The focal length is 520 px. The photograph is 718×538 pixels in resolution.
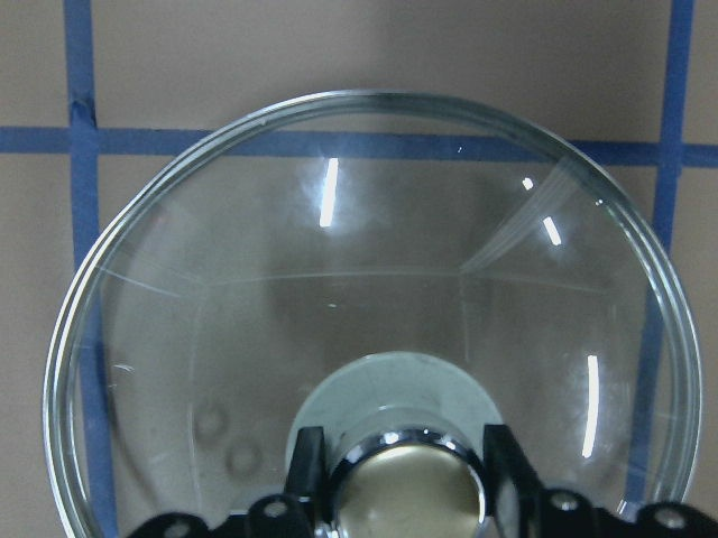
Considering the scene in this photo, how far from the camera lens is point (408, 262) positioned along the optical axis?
0.728 ft

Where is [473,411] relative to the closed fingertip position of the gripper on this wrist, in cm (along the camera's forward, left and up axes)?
(1.0, -2.4, 1.1)

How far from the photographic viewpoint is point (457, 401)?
171 mm

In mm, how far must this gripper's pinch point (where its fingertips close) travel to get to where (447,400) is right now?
24

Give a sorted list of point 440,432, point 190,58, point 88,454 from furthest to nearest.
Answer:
1. point 88,454
2. point 190,58
3. point 440,432

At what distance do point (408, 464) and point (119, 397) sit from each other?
137 millimetres

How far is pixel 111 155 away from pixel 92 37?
1.73 inches

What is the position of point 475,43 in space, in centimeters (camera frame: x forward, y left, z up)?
(20.9, -4.6, 9.2)

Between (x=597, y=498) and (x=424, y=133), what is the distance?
188 millimetres

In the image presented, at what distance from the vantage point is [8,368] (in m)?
0.214

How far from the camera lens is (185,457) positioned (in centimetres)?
22.6

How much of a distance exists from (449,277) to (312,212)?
0.065 meters

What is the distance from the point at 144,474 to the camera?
225 millimetres

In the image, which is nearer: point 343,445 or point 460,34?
point 343,445

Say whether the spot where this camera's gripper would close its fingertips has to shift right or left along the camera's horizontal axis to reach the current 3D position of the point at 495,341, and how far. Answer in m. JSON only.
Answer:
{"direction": "right", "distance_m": 0.047}

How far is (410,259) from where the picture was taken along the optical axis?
0.222m

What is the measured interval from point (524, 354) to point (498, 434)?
9.3 centimetres

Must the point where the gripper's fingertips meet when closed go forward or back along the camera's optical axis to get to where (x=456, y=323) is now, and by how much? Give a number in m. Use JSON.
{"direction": "forward", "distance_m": 0.067}

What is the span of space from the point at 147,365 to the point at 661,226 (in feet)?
0.754

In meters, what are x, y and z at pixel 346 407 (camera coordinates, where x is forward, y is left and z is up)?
(0.167, 0.005, -0.044)

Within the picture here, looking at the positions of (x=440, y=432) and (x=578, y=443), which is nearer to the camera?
(x=440, y=432)

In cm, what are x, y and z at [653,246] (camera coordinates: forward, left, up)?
(20.9, -11.7, 1.0)

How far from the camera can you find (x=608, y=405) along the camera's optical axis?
0.783 feet

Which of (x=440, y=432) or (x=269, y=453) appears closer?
(x=440, y=432)

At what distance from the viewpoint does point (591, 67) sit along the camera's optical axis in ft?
0.703

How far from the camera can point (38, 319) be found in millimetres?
212

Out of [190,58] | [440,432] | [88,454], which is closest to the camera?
[440,432]
